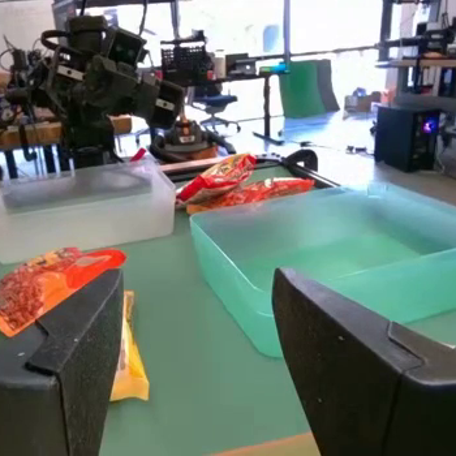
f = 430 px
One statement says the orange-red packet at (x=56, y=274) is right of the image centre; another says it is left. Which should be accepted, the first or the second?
the second
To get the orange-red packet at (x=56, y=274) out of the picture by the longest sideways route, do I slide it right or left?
right
